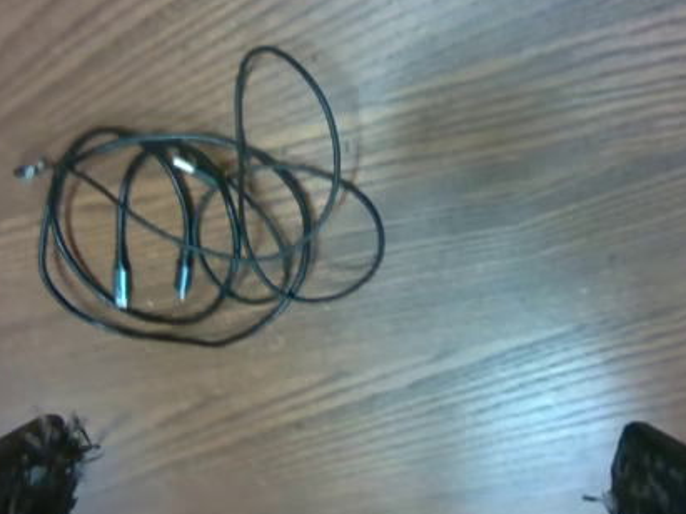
Find the depth of the surface at column 361, row 156. Tell me briefly. The surface at column 361, row 156 sits about 31.9 centimetres away.
I'd like to know the distance between the surface at column 182, row 334 and the surface at column 54, row 181. Tell me briefly. Roughly 13.5 centimetres in a straight line.
Range to the surface at column 408, row 456? Tell me briefly. The depth is 38.2 centimetres.
For this image, determine the depth of the surface at column 626, row 322. Tell me briefly. About 31.7 centimetres from the camera.
If you measured from the camera, how much farther would the surface at column 182, row 334 be than the surface at column 471, row 119? Tell me briefly. About 9.0 centimetres further away.
What's the distance between the surface at column 312, row 391 and the surface at column 361, row 156? Tell me briefly. That's roughly 16.9 centimetres.
